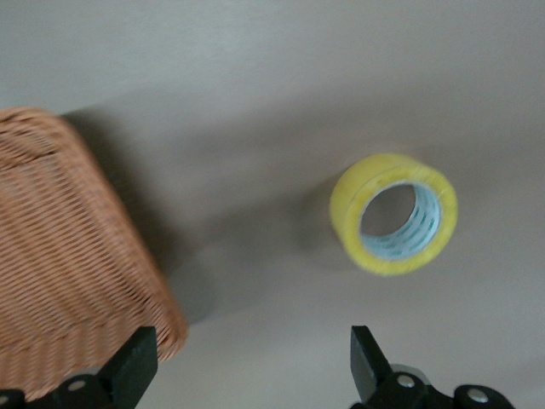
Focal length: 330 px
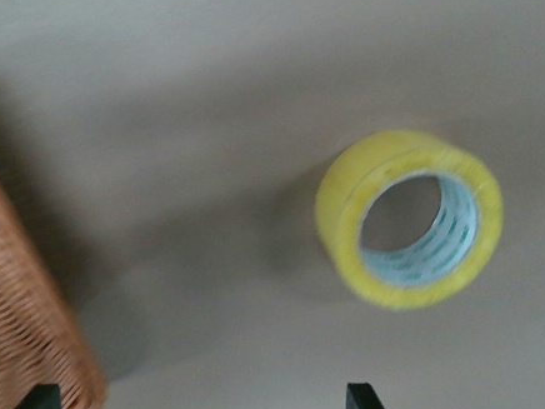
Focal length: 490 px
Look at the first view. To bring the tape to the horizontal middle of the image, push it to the left.
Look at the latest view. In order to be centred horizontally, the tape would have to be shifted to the left.
